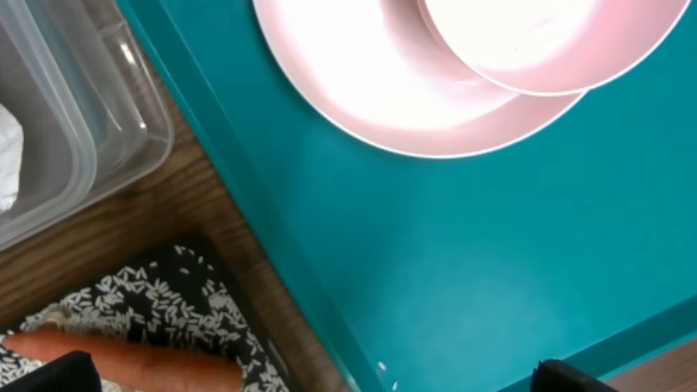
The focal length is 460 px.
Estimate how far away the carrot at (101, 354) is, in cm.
25.3
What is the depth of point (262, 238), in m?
0.242
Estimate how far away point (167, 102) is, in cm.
23.3
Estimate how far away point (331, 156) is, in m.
0.246
